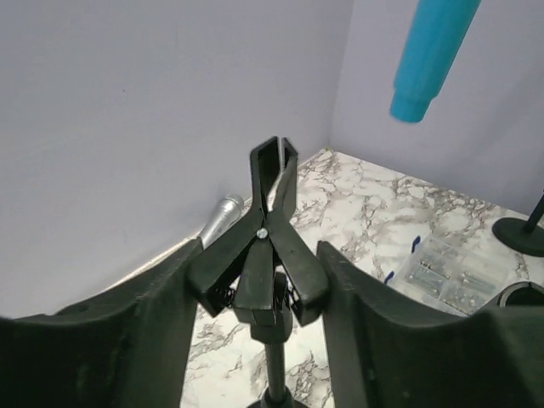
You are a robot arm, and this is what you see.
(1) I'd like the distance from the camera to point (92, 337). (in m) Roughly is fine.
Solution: About 0.06 m.
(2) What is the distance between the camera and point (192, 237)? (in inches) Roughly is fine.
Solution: About 24 in.
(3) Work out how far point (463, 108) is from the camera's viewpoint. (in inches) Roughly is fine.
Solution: About 30 in.
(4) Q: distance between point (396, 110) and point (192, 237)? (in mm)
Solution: About 465 mm.
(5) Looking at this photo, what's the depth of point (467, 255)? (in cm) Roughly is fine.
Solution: About 61 cm.
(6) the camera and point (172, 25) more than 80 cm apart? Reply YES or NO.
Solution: NO.
